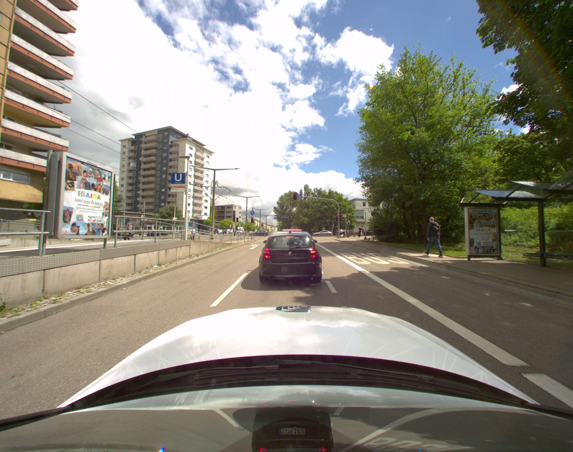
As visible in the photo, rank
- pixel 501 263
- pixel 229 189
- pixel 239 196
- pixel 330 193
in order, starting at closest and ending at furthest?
1. pixel 501 263
2. pixel 229 189
3. pixel 239 196
4. pixel 330 193

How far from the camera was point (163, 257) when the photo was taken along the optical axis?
813 centimetres

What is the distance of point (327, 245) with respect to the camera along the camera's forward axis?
58.1 feet

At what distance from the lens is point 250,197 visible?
53439 mm

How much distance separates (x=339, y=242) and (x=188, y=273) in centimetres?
1744

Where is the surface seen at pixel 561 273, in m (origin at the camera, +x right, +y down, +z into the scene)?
(7.81, 1.40, 6.18)

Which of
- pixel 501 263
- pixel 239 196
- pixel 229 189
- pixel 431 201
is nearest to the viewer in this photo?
pixel 501 263

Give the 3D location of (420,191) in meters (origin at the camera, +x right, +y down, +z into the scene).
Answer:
(7.75, -1.95, 12.76)

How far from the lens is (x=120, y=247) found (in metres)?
6.20

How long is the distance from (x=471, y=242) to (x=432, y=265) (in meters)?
2.34

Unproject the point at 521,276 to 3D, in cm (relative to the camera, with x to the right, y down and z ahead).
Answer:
(619, 137, 576)

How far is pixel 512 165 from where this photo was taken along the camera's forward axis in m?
23.9

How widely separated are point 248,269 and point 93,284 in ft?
13.5

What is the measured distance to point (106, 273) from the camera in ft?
18.5

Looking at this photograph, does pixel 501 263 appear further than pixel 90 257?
Yes

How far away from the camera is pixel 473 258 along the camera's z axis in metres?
9.16

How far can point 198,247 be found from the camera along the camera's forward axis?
37.0 ft

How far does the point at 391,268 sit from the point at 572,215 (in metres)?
12.6

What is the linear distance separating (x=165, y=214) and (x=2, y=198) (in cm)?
4097

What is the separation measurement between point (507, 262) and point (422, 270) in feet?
12.9

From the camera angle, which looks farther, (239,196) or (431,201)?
(239,196)

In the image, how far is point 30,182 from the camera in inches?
867

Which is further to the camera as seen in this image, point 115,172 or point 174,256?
point 174,256
